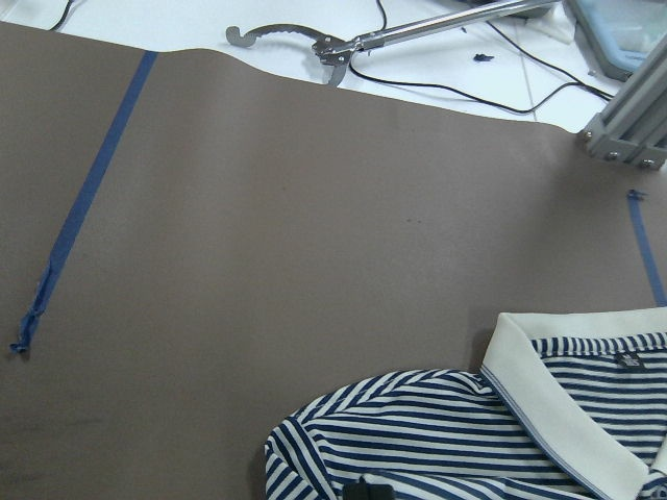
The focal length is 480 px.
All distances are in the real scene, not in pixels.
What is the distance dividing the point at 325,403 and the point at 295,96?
282 millimetres

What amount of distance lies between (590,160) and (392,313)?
0.912 ft

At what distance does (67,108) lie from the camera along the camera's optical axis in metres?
0.386

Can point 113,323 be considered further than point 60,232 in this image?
No

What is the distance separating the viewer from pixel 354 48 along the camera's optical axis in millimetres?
607

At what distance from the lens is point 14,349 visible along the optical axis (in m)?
0.278

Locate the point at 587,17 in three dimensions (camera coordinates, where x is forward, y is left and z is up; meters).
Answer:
(0.774, -0.406, 0.378)

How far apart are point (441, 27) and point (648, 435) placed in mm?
549

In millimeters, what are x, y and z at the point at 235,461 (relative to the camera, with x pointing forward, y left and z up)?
(268, 55, -116)

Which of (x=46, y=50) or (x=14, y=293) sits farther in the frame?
(x=46, y=50)

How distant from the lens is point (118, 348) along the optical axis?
0.290m

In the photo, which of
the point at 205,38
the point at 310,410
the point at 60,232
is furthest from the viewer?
the point at 205,38

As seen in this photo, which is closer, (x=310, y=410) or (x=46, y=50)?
(x=310, y=410)

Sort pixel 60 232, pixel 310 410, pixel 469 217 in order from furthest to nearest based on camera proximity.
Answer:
pixel 469 217, pixel 60 232, pixel 310 410

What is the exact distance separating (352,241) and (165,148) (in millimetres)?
165

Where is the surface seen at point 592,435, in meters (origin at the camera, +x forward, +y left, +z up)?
(0.311, -0.167, -0.118)

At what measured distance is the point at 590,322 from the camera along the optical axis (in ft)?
1.189

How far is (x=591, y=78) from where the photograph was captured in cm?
72.8

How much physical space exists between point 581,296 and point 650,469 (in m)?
0.127

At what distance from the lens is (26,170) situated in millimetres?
348

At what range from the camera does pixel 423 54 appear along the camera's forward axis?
71.0 centimetres

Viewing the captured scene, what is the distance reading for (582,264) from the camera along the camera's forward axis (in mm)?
398

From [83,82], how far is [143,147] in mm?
89
